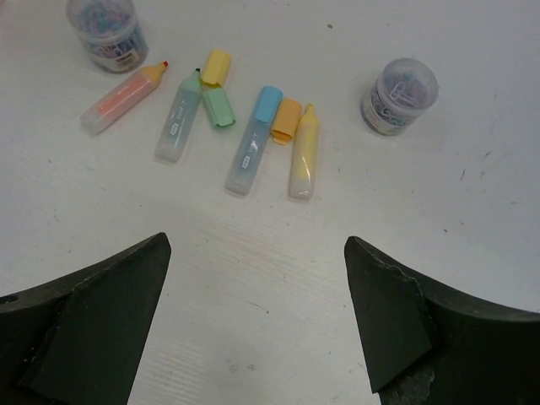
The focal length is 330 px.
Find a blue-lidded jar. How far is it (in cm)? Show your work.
Position in the image: (105, 25)
Edge pixels: (81, 41), (137, 22)
Span in pixels = √((137 − 81)² + (41 − 22)²) = 59 px
Physical span ≈ 5.4 cm
Depth = focal length × physical span ÷ span in pixels = 330 × 5.4 ÷ 59 = 30.2 cm
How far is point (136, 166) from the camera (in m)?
0.318
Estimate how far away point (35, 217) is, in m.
0.295
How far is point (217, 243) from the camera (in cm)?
30.9
